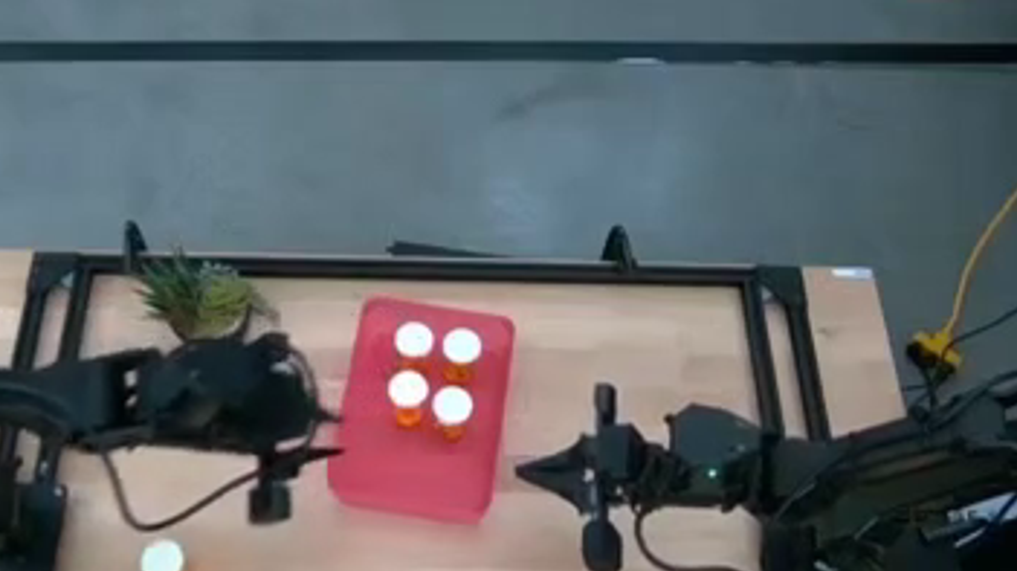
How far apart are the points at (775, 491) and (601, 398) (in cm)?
18.5
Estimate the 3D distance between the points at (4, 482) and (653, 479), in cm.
64.2
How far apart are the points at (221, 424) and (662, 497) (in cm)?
42.3
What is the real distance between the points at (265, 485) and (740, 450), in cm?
42.3
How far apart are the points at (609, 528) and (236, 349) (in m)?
0.39
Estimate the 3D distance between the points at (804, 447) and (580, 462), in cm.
20.6
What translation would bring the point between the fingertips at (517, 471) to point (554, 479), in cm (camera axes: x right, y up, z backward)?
3.4, -0.7, 2.6
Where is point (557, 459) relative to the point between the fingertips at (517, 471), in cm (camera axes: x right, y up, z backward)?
3.9, 1.3, 1.8
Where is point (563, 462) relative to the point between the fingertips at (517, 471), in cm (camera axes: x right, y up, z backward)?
4.4, 1.0, 2.2
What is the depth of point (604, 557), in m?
0.87
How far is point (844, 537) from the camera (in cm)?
90.3
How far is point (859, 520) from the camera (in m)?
0.89
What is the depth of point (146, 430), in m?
0.77
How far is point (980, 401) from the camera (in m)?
0.72
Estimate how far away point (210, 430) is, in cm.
82.4
